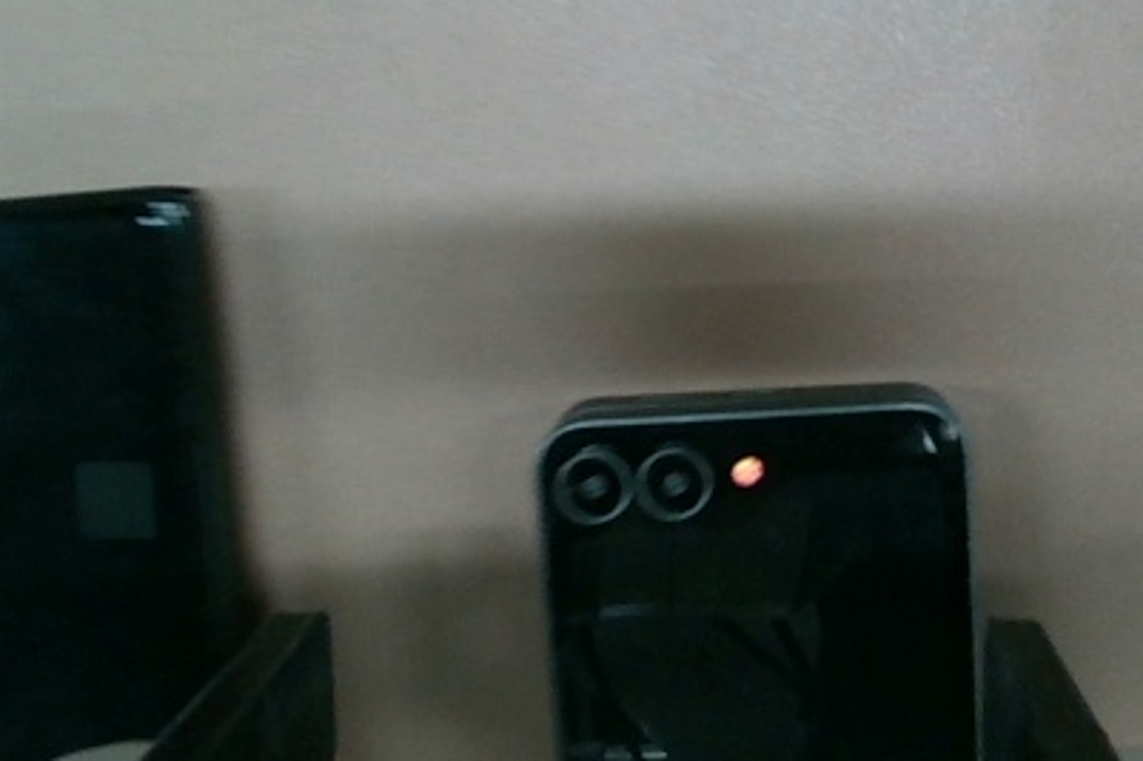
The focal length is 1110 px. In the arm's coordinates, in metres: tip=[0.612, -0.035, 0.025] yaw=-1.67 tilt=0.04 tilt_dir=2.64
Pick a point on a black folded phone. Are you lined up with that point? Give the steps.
Black folded phone: at (768, 642)
Spot straight below the gripper: (660, 643)
Offset right in the image ≈ 0.016 m
Offset up in the image ≈ 0.001 m
Image right, in the arm's axes = (cos(yaw), sin(yaw)) = (cos(-1.67), sin(-1.67)) = (-0.099, -0.995)
Image up, in the arm's axes = (-sin(yaw), cos(yaw)) = (0.995, -0.099)
Move = offset right × image right + offset up × image up = 0.016 × (-0.099, -0.995) + 0.001 × (0.995, -0.099) = (-0.001, -0.016) m
Target = tip + move = (0.612, -0.035) + (-0.001, -0.016) = (0.611, -0.051) m
Length of the move = √((-0.001)² + (-0.016)²) = 0.016 m
Lined up (within 0.02 m)? 0.016 < 0.02, so yes
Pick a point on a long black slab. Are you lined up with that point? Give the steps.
Long black slab: at (12, 488)
Spot straight below the gripper: (660, 643)
Offset right in the image ≈ -0.111 m
Offset up in the image ≈ 0.017 m
Image right, in the arm's axes = (cos(yaw), sin(yaw)) = (cos(-1.67), sin(-1.67)) = (-0.099, -0.995)
Image up, in the arm's axes = (-sin(yaw), cos(yaw)) = (0.995, -0.099)
Move = offset right × image right + offset up × image up = -0.111 × (-0.099, -0.995) + 0.017 × (0.995, -0.099) = (0.028, 0.109) m
Target = tip + move = (0.612, -0.035) + (0.028, 0.109) = (0.640, 0.074) m
Length of the move = √(0.028² + 0.109²) = 0.113 m
Lined up (within 0.02 m)? 0.113 ≥ 0.02, so no
